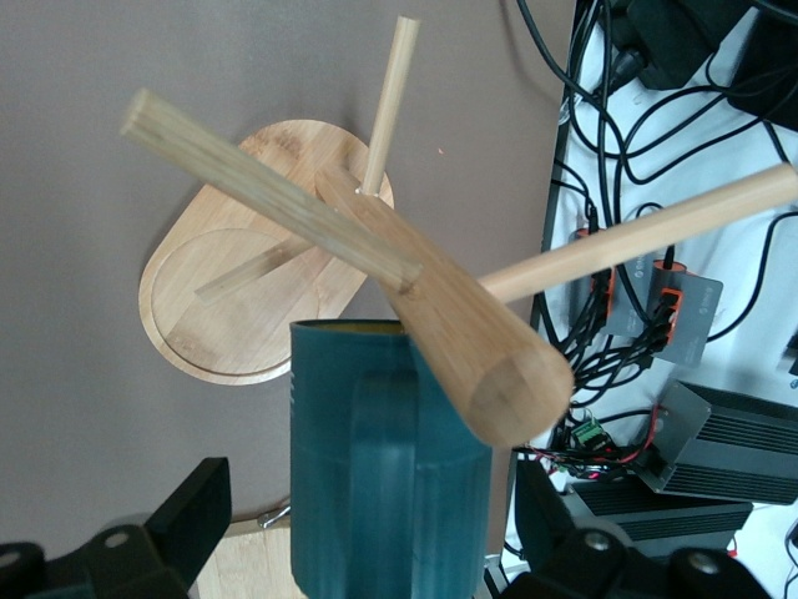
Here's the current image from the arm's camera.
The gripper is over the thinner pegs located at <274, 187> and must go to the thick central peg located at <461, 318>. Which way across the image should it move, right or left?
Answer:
Right.
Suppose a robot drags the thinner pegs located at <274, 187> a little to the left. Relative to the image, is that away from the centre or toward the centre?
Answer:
Away from the centre.
